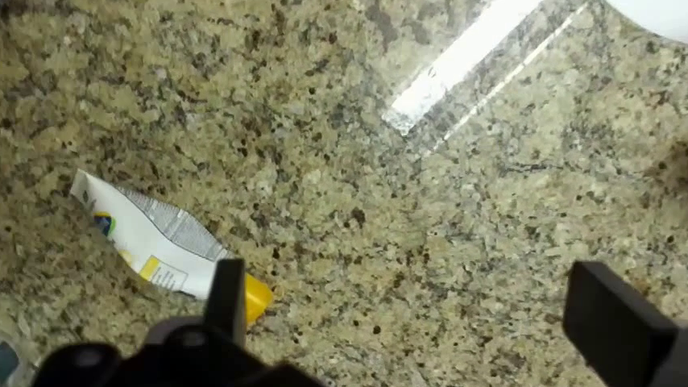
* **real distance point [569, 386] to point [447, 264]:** 151 mm
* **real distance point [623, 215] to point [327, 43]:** 254 mm
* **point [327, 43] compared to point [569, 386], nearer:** point [327, 43]
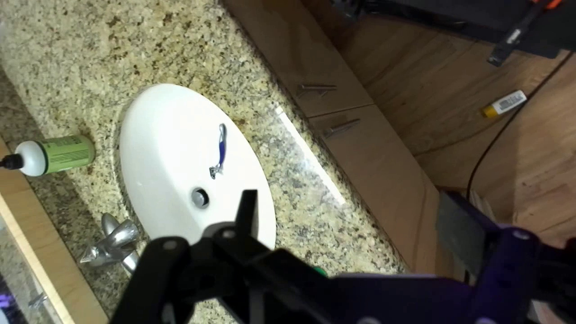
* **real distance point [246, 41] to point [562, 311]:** 485 mm
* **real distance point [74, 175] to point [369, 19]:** 1120 mm
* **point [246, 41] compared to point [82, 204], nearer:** point [246, 41]
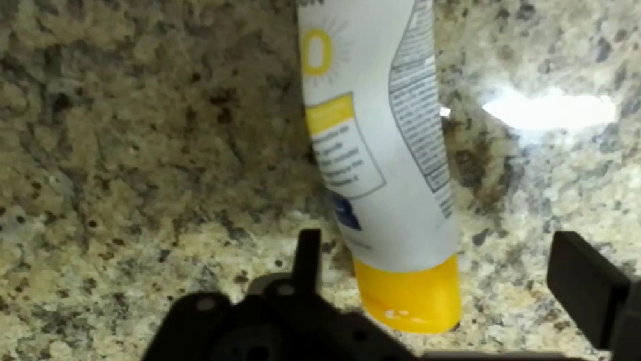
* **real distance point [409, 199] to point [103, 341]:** 151 mm
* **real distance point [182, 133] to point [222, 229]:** 40 mm
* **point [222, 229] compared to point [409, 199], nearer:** point [409, 199]
